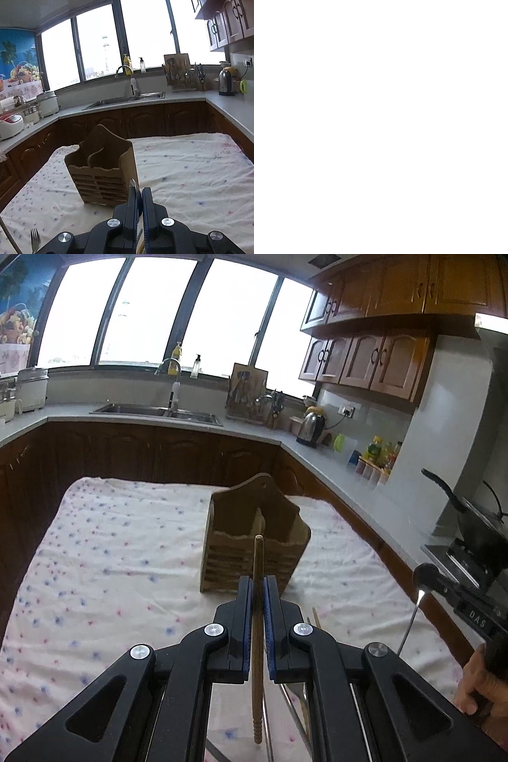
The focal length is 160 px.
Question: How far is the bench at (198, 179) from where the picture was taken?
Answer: 35.7 cm

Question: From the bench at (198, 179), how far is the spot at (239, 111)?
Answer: 57.2 cm

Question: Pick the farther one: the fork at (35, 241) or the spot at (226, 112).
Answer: The spot at (226, 112)

